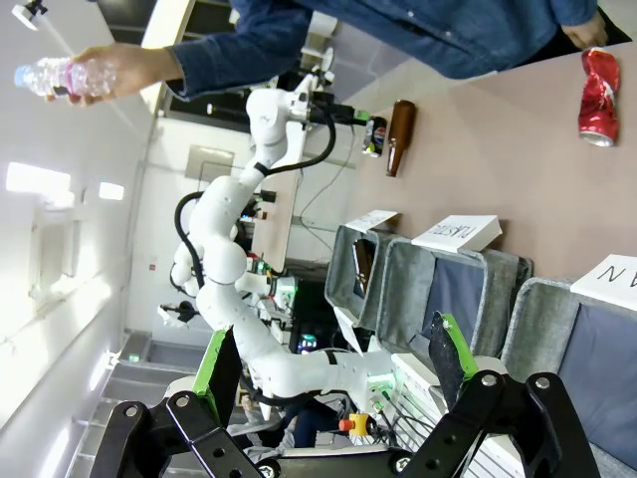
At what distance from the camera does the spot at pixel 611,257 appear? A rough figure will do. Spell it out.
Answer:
Twelve inches
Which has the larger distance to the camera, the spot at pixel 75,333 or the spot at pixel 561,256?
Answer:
The spot at pixel 75,333
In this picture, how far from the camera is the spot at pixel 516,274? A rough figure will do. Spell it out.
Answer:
Eighteen inches
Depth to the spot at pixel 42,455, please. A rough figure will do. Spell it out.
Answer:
Seventy-five inches
